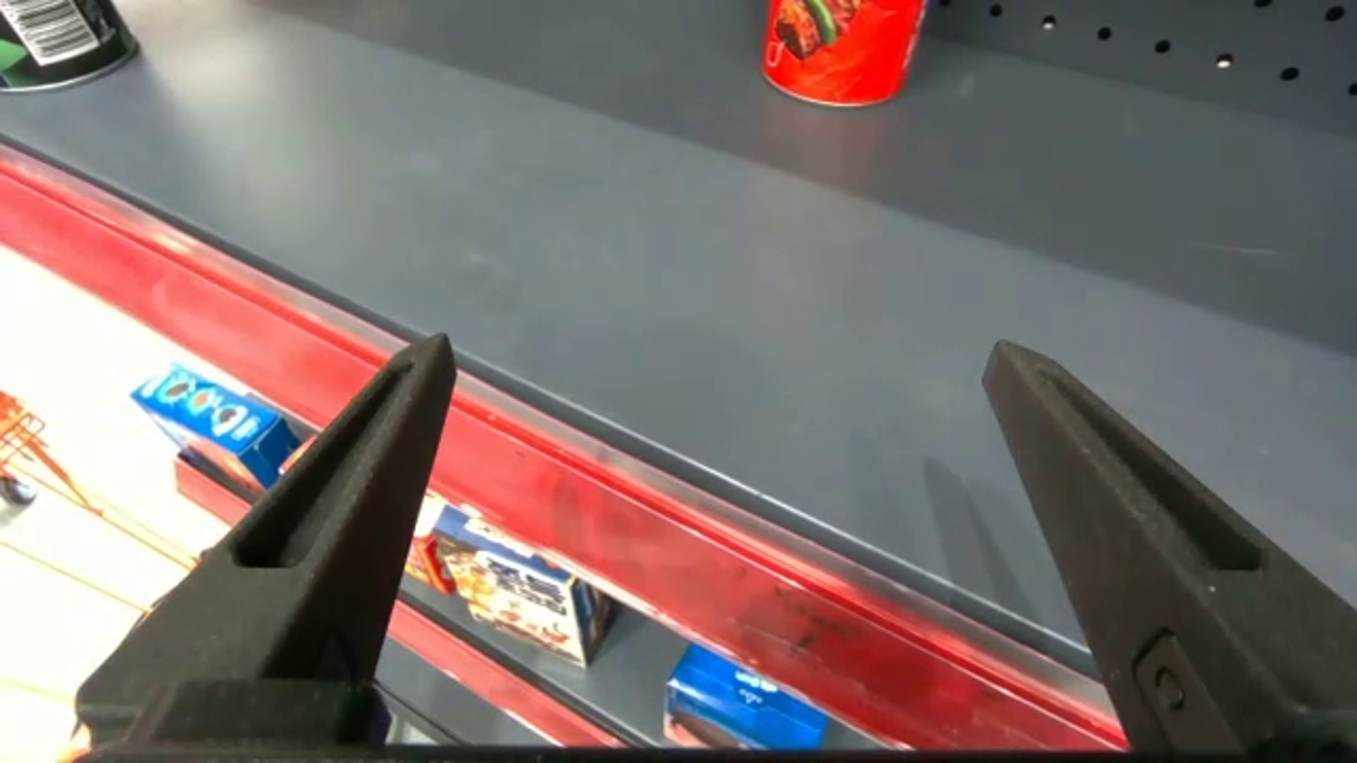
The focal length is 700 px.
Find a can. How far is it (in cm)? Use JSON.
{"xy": [836, 41], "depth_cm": 27.6}
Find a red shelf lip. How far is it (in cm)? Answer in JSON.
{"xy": [917, 675], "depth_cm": 15.5}
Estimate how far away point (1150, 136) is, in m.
0.264
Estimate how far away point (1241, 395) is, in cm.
19.0
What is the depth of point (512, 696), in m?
0.549
